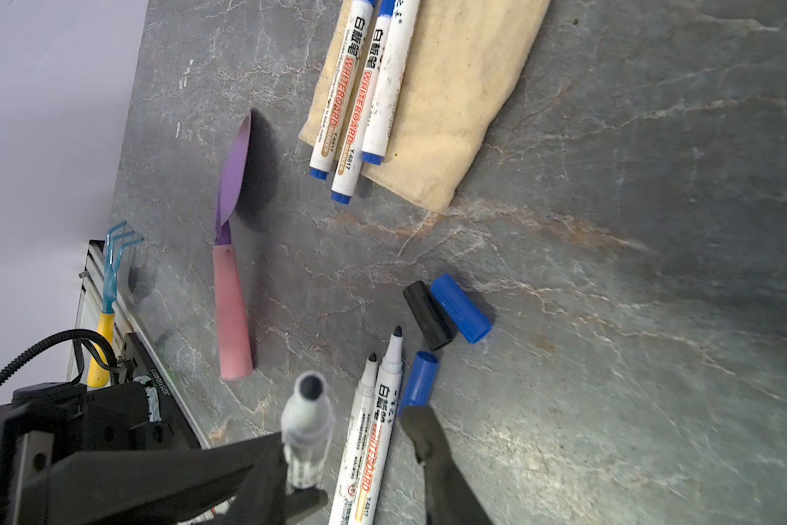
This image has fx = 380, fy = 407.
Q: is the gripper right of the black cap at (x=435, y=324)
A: No.
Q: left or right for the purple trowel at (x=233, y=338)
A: Relative to the gripper, the purple trowel at (x=233, y=338) is on the left.
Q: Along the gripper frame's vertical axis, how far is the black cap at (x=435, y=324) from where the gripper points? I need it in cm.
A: The up/down move of the end effector in its own frame that lines it up with the black cap at (x=435, y=324) is 3.4 cm down.
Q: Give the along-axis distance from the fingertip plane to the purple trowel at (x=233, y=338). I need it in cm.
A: The gripper's remaining advance to be level with the purple trowel at (x=233, y=338) is 17.7 cm.
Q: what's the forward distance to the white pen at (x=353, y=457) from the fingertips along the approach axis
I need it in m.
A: Moving straight along its axis, the tool tip reaches the level of the white pen at (x=353, y=457) after 0.088 m.
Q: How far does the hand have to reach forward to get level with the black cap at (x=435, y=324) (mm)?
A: In the gripper's forward direction, the gap from the tips to the black cap at (x=435, y=324) measures 96 mm.
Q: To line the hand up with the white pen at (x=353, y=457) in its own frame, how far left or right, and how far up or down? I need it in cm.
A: The sideways and vertical offset from the gripper's axis to the white pen at (x=353, y=457) is 0.2 cm right and 12.1 cm down.
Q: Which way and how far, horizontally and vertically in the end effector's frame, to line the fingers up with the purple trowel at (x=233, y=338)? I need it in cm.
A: The alignment correction needed for the purple trowel at (x=233, y=338) in gripper coordinates is 9.3 cm left and 10.8 cm down.
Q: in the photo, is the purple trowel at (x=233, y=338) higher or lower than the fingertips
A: In the photo, the purple trowel at (x=233, y=338) appears higher than the fingertips.
